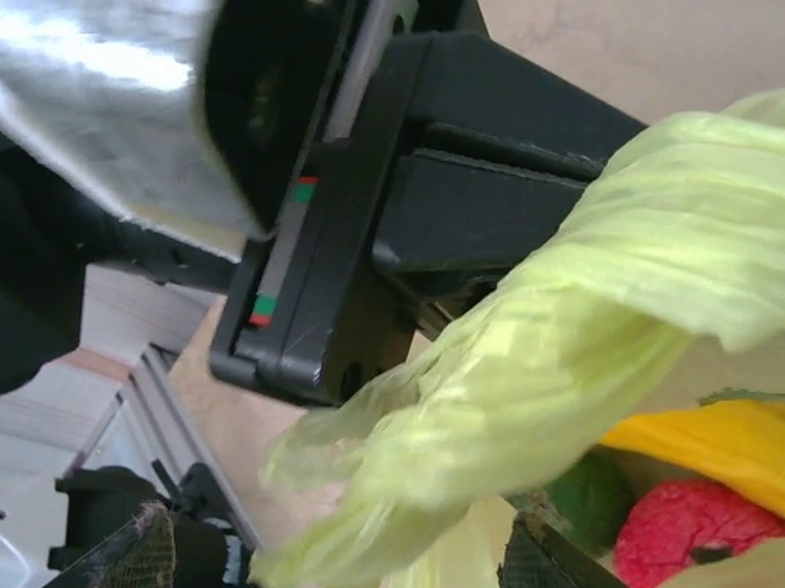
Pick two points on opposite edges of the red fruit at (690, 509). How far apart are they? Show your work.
True size: about 3.3 cm
Endpoints: (679, 480), (711, 562)
Size in the image = sqrt((711 - 679)^2 + (562 - 480)^2) = 88 px
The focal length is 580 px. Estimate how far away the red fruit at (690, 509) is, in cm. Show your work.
Depth = focal length * true size / size in the image = 580 * 3.3 / 88 = 21.8 cm
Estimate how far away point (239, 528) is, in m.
0.467
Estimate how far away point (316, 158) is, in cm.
11.0
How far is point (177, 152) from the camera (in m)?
0.062
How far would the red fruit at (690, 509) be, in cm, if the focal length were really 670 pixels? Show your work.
Depth = focal length * true size / size in the image = 670 * 3.3 / 88 = 25.1 cm
